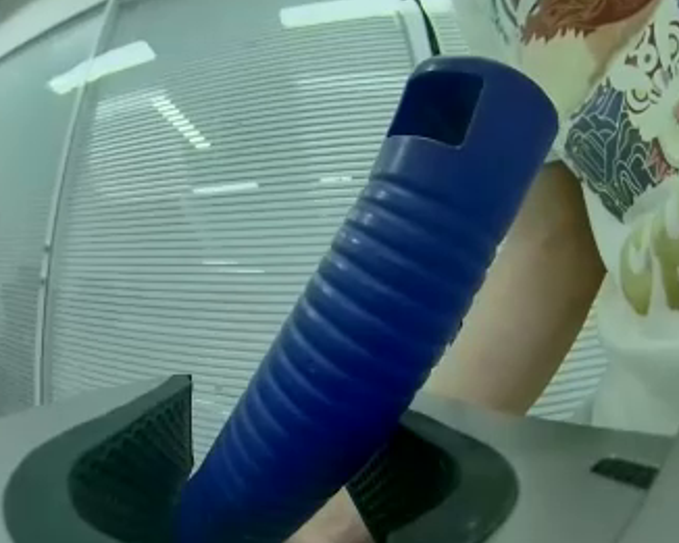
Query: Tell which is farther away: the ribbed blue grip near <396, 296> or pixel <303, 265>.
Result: pixel <303, 265>
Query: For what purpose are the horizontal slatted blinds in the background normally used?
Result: Blocking light and providing privacy
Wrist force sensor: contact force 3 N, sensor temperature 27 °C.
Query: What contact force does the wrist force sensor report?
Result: The wrist force sensor reports a contact force of 3 N.
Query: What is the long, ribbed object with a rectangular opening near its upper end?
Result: A handle or grip
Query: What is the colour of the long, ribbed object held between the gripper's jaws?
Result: Dark blue
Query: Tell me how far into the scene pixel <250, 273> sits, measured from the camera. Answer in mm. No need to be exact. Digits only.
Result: 757
